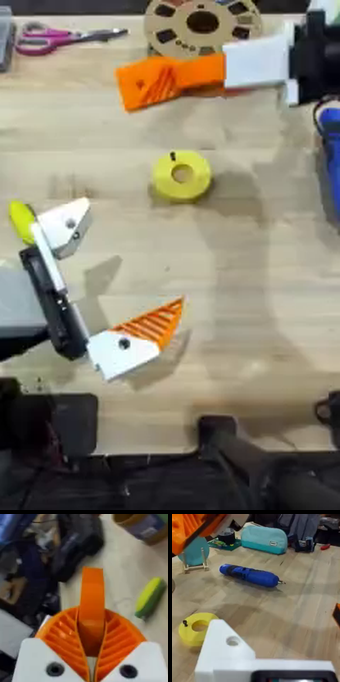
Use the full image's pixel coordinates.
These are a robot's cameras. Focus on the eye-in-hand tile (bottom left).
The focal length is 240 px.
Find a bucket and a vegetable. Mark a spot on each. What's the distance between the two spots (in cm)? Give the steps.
Bucket: at (148, 516), depth: about 51.7 cm
Vegetable: at (151, 596), depth: about 47.7 cm
Difference across the image: about 17.6 cm
Depth difference = 51.7 - 47.7 = 4.0 cm
Straight-line distance = sqrt(difference across the image^2 + depth difference^2) = sqrt(17.6^2 + 4.0^2) = 18.0 cm
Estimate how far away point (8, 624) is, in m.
0.398
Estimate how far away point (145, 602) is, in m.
0.477
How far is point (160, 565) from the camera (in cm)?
54.8
